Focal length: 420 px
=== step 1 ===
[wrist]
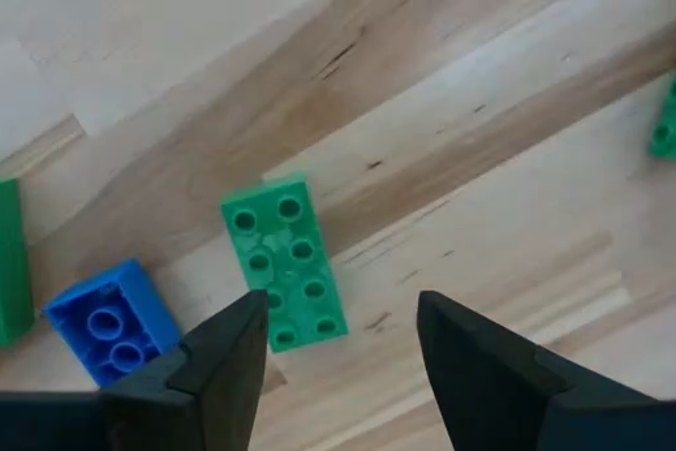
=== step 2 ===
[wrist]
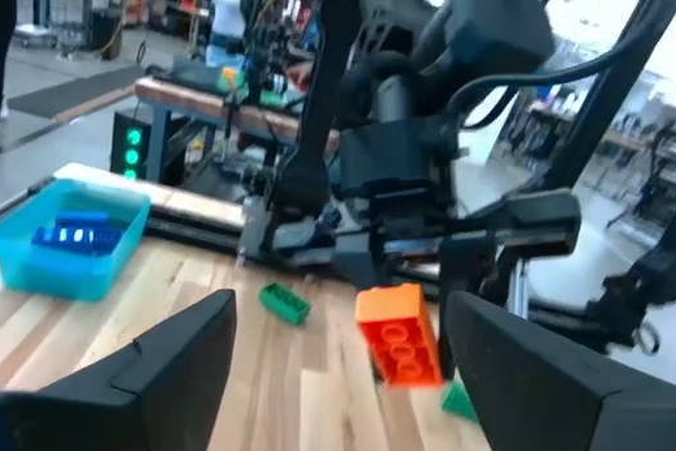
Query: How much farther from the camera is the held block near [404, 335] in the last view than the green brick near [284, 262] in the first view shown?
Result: 2.4 in
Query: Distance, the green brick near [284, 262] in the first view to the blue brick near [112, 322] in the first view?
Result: 2.7 in
